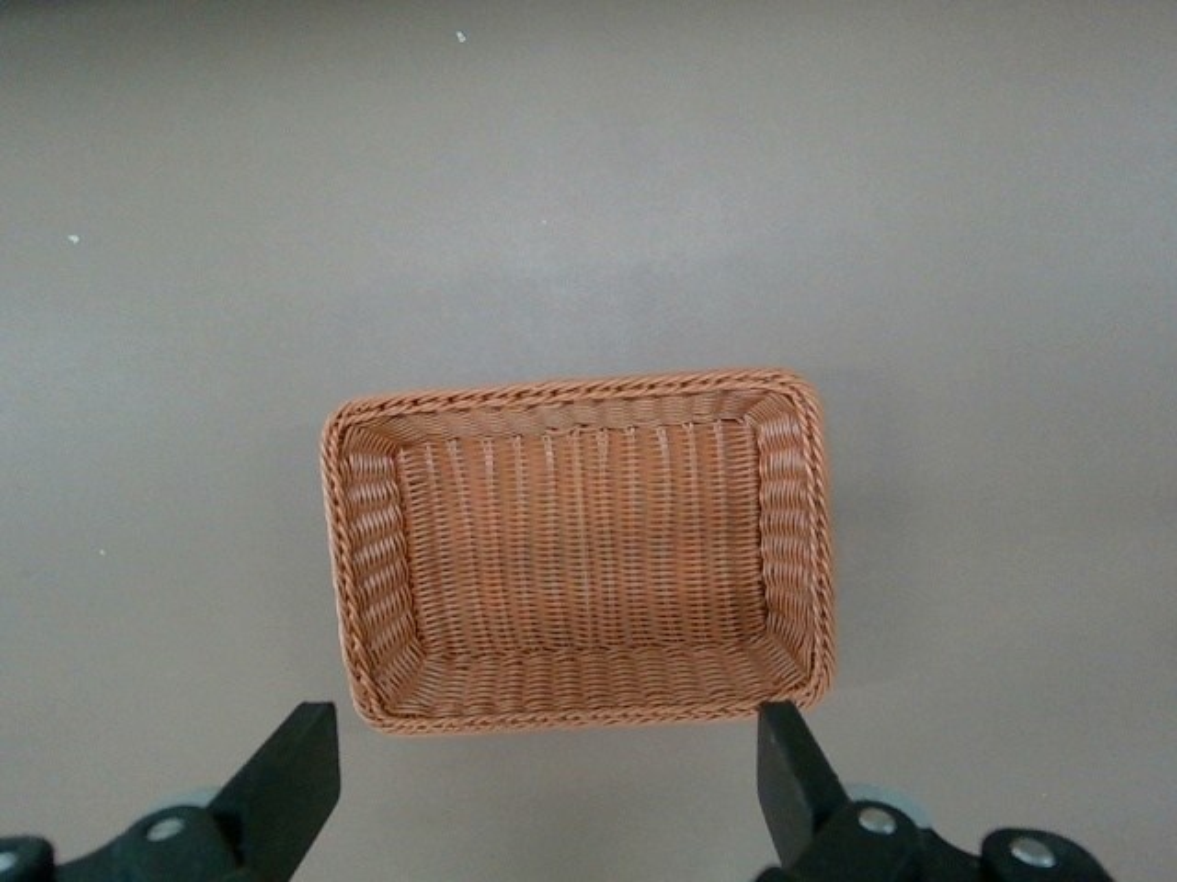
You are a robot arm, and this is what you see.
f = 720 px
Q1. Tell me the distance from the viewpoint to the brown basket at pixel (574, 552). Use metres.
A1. 0.546 metres

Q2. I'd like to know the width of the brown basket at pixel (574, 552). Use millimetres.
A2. 233 millimetres

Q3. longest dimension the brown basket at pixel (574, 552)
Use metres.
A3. 0.338 metres

